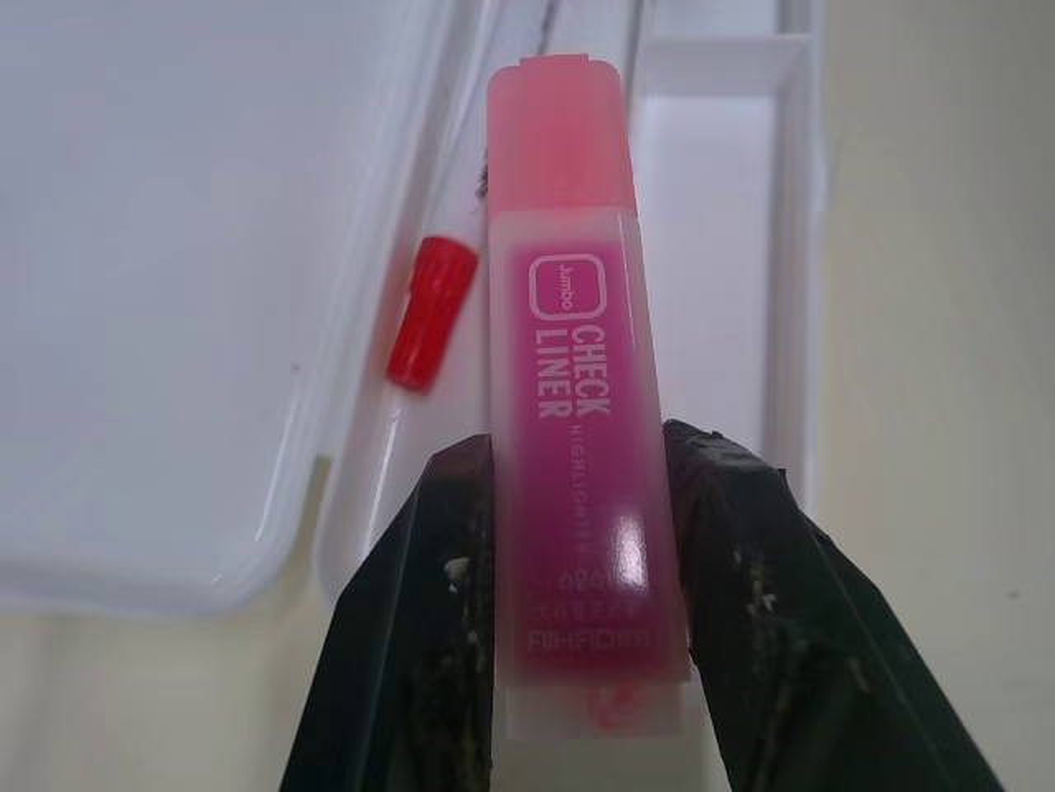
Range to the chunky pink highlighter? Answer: Approximately 9 cm
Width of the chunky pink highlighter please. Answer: Approximately 2 cm
